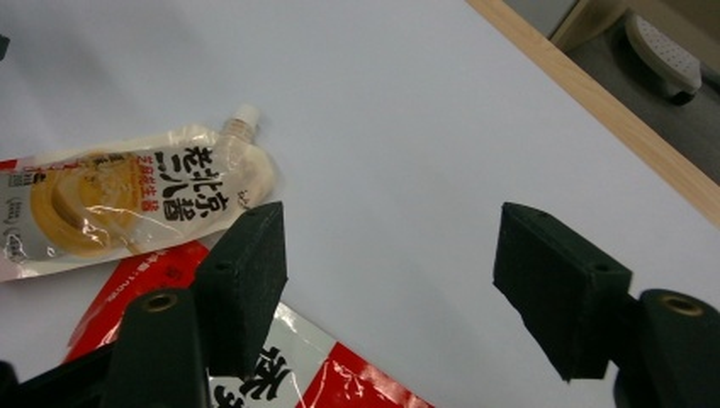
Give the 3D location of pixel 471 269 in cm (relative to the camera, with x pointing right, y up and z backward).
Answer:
(7.5, -4.4, -24.8)

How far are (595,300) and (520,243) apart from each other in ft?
0.08

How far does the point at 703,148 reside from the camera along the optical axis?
53.29 inches

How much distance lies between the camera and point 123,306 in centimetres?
17.7

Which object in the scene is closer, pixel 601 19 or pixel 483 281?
pixel 483 281

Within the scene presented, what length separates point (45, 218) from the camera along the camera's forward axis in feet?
0.60

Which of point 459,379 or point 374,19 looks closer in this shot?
point 459,379

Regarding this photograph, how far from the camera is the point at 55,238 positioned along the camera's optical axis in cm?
18.2

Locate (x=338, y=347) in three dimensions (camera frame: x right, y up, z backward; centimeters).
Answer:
(-1.2, -8.1, -20.6)

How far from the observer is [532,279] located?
8.5cm

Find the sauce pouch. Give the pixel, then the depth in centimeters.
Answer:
[128,204], 19.8 centimeters

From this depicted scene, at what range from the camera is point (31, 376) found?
172 mm

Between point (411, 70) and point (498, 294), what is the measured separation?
206mm

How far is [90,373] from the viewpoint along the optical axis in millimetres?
60

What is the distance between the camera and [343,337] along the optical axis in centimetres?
21.0

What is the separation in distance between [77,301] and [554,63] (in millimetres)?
481

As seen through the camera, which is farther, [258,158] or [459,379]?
[258,158]

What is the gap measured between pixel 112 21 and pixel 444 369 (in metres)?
0.35

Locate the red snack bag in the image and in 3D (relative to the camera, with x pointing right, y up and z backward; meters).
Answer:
(340, 374), at (-0.010, -0.092, -0.198)
